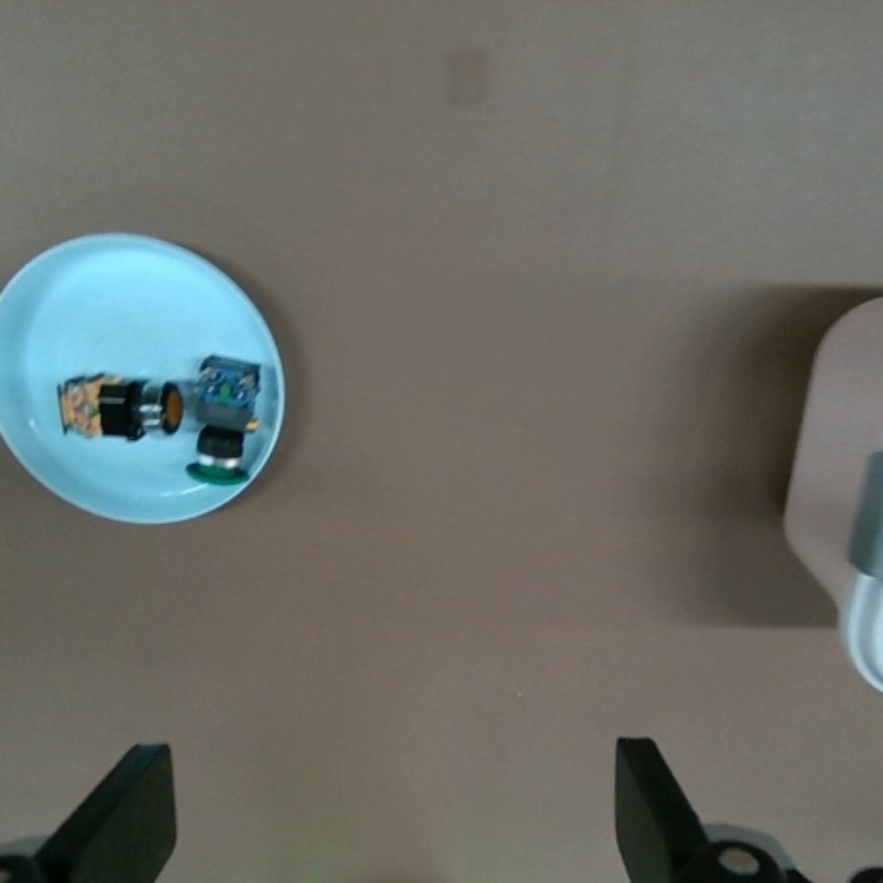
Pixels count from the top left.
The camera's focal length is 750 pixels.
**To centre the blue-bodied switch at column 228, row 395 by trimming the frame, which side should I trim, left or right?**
right

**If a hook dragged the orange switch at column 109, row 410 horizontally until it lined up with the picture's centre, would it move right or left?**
right

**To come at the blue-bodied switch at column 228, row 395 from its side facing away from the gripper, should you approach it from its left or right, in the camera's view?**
left

